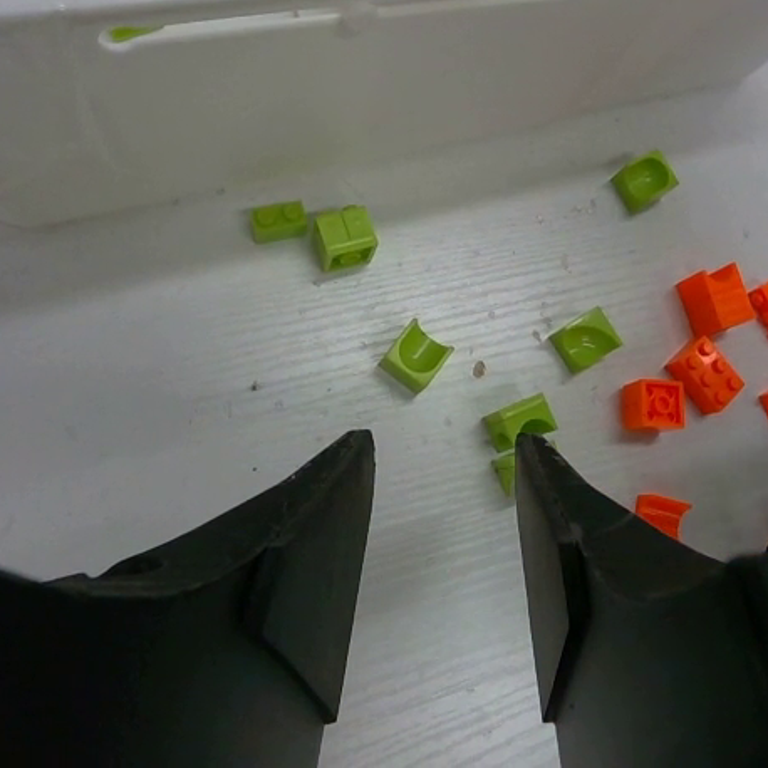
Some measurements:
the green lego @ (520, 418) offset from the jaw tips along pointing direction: 3.5 cm
